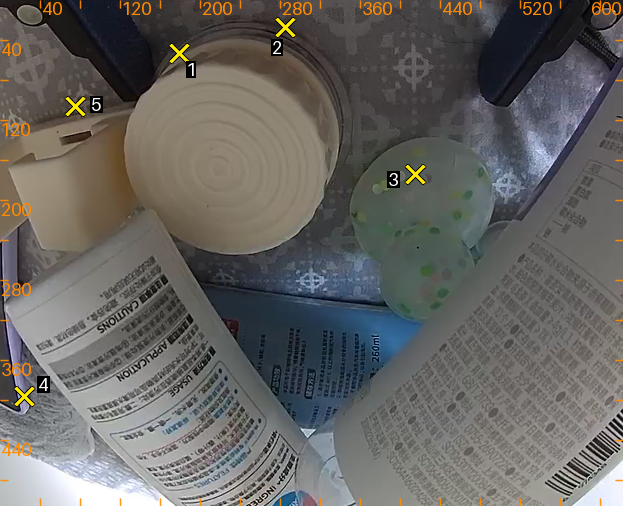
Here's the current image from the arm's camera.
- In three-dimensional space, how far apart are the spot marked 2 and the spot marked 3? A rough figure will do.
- About 5 cm apart.
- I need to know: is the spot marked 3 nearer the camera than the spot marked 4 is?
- Yep
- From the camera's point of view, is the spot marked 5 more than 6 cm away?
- Yep
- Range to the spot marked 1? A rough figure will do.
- The depth is 9 cm.
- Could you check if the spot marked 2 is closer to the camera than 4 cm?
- Nope
